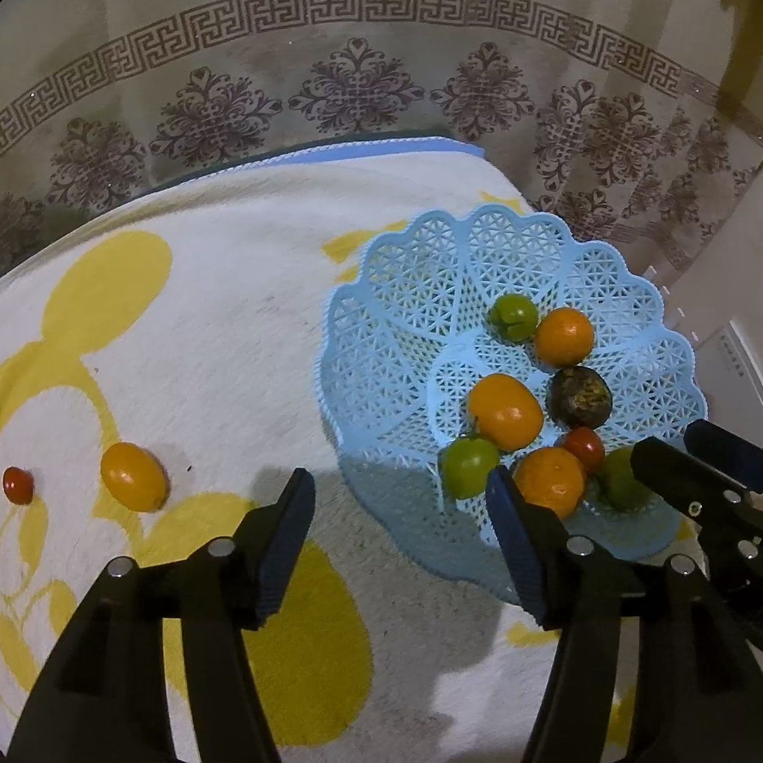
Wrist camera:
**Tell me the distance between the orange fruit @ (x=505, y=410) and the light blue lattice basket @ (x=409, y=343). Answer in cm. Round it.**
approximately 7 centimeters

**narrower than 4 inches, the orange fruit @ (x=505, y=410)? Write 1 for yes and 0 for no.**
1

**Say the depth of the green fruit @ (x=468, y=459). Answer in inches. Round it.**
approximately 7 inches

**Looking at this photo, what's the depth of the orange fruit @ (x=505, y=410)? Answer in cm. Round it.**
approximately 17 centimeters

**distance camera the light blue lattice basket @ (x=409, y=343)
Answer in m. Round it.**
approximately 0.21 meters

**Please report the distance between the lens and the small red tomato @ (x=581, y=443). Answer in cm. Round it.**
approximately 18 centimeters

